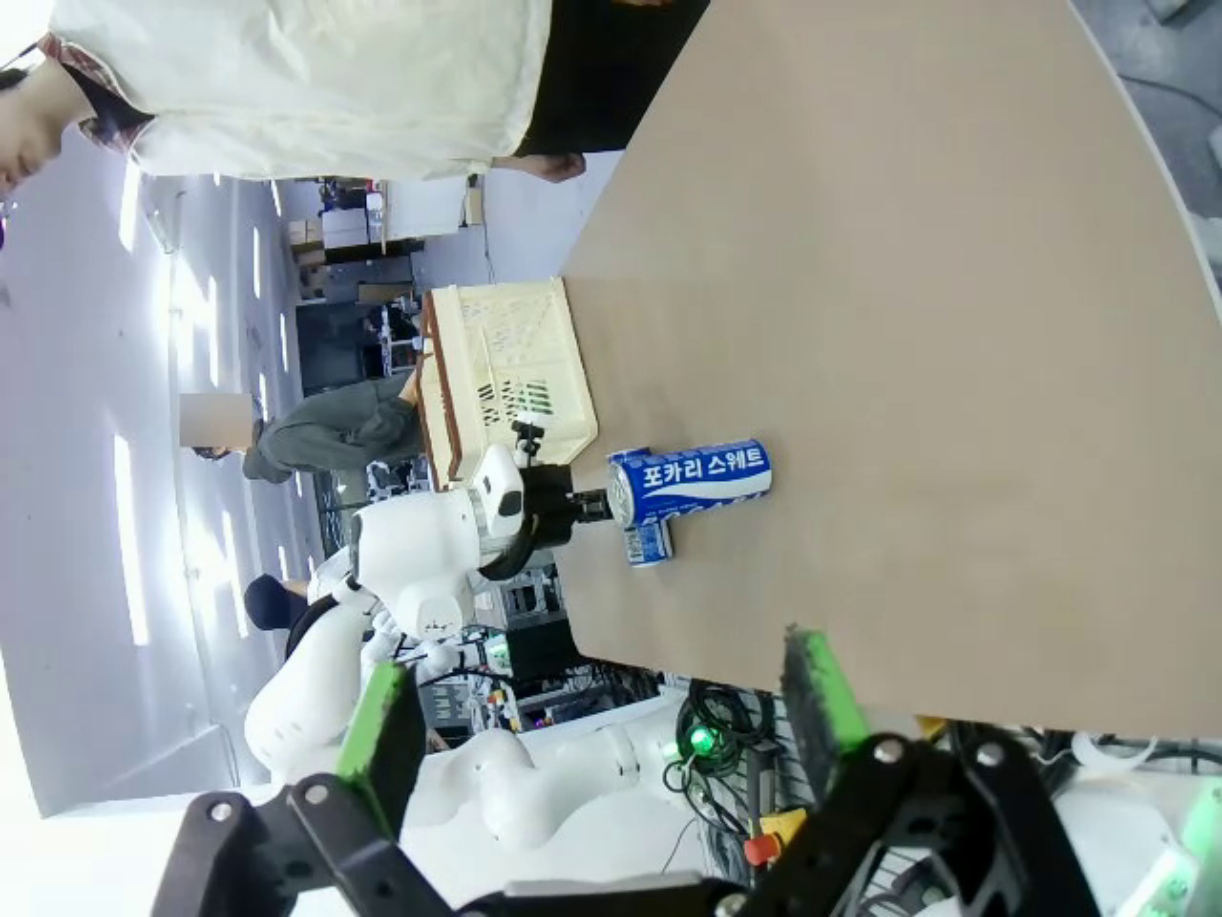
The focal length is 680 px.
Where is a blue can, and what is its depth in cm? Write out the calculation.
Pixel: (655, 488)
Edges: (607, 497), (769, 459)
Size in the image = √((769 − 607)² + (497 − 459)²) = 166 px
Real size ≈ 14.0 cm
Distance = focal length × real size / size in the image = 680 × 14.0 / 166 = 57.3 cm
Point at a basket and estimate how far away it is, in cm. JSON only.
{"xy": [503, 358], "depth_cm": 93.0}
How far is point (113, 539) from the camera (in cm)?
264.0
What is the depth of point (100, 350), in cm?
272.4
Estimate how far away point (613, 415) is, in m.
0.896
